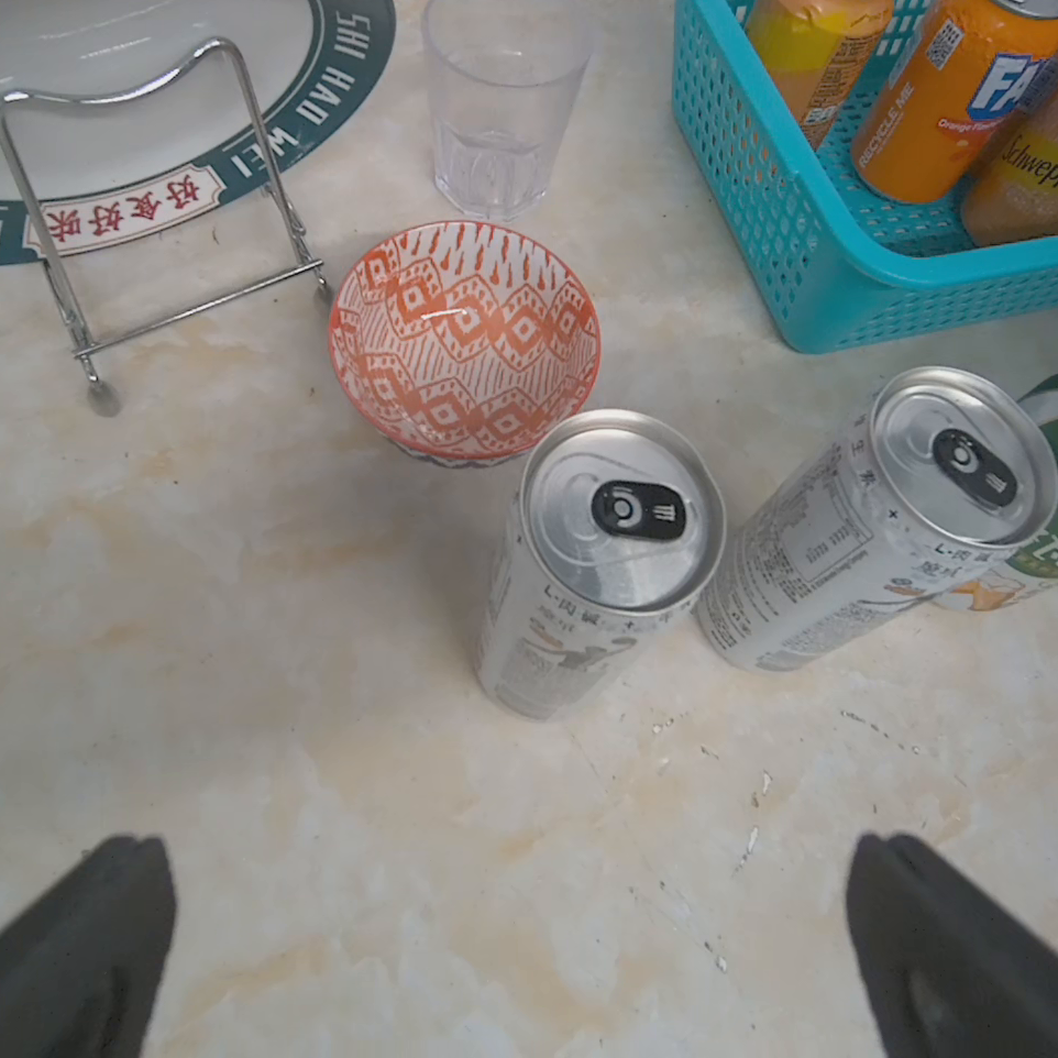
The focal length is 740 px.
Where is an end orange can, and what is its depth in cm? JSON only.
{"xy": [987, 43], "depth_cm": 35.8}
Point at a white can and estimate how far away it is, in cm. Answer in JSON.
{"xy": [921, 500], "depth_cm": 20.0}
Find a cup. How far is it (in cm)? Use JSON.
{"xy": [510, 88], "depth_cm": 33.1}
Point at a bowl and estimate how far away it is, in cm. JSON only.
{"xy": [466, 331], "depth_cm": 35.8}
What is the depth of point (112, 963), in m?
0.079
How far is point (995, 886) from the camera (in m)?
0.289
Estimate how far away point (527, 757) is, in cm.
29.1
